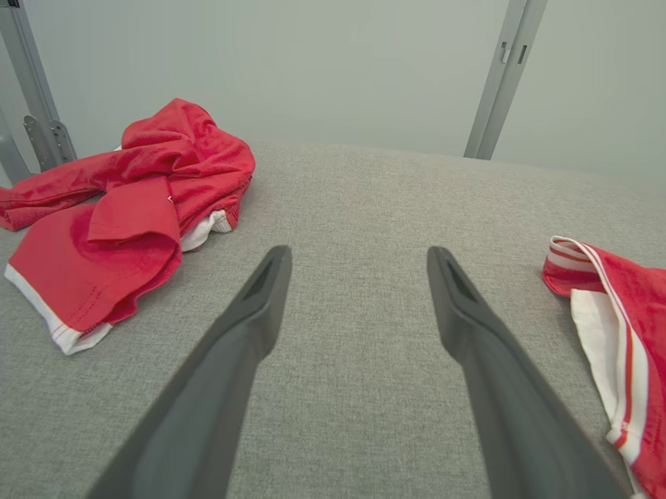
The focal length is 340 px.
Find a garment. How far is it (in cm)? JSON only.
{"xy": [100, 248], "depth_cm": 21.4}
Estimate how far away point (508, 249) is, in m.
0.281
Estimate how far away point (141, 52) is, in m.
0.634
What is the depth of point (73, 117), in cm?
69.8
